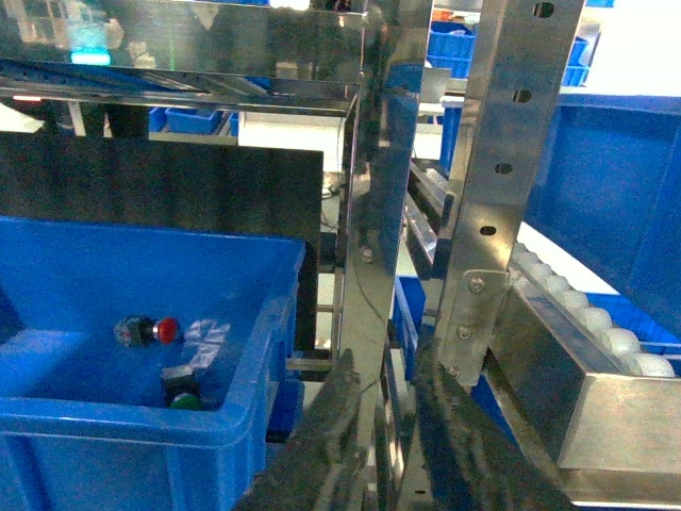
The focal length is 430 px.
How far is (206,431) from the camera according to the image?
0.247 metres

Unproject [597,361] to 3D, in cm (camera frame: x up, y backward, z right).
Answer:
(-5.8, -24.8, 14.7)

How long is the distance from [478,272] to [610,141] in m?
0.218

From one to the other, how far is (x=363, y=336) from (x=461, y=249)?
4.17 inches

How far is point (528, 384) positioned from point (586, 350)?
6.4cm

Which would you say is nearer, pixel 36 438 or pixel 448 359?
pixel 36 438

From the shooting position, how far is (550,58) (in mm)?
272

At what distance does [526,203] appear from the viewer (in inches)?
12.64

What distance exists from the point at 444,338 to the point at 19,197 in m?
0.571

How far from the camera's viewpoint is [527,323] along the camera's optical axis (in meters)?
0.321

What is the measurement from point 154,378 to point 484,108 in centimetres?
48.5

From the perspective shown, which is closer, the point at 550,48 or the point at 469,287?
the point at 550,48

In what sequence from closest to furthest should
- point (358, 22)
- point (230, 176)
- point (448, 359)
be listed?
point (358, 22) → point (448, 359) → point (230, 176)

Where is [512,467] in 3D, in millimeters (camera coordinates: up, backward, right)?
(-31, -64, 25)

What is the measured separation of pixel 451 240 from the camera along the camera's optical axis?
0.345 m

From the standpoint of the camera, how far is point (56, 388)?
1.686 feet

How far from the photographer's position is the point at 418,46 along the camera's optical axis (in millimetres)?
247

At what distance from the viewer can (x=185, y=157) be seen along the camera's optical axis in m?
0.542

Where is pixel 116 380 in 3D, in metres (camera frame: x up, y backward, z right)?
(-0.147, -0.529, -0.284)

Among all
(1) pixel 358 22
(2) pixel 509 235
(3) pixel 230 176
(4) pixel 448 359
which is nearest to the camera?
(1) pixel 358 22

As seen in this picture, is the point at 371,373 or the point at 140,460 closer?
the point at 140,460

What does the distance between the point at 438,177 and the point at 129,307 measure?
705 mm

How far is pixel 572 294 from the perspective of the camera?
0.410m
